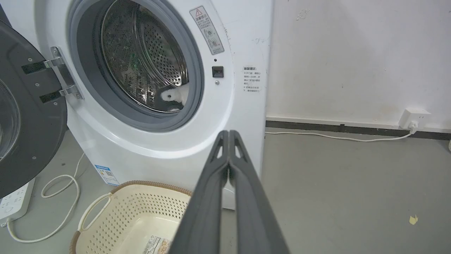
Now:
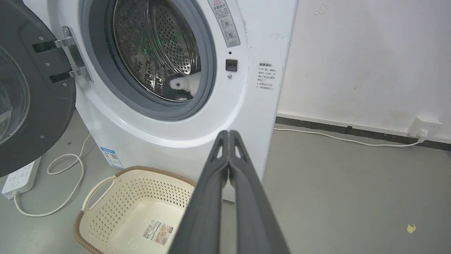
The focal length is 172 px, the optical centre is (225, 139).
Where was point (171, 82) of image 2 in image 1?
[162, 94]
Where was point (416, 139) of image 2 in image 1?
[408, 130]
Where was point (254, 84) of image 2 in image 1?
[241, 88]
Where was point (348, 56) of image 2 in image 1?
[332, 57]
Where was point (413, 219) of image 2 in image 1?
[414, 210]
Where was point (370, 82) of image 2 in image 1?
[356, 79]
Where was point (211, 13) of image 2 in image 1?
[194, 24]
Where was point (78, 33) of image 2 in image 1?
[66, 53]
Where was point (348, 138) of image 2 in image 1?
[342, 136]
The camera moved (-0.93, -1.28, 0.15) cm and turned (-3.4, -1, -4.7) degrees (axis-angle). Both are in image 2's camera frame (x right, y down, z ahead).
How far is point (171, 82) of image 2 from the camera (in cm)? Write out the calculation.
Match in image 1: (162, 94)
Lens distortion: small
Corrected for the turn = (162, 94) rotated by (3.4, 1, 4.7) degrees = (169, 78)
Shift in y = 78 - 82 = -4 px, too small to triangulate
Depth ≈ 63.3 cm
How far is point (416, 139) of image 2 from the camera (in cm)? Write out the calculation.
Match in image 1: (408, 130)
Lens distortion: too large to triangulate
Depth ≈ 85.0 cm
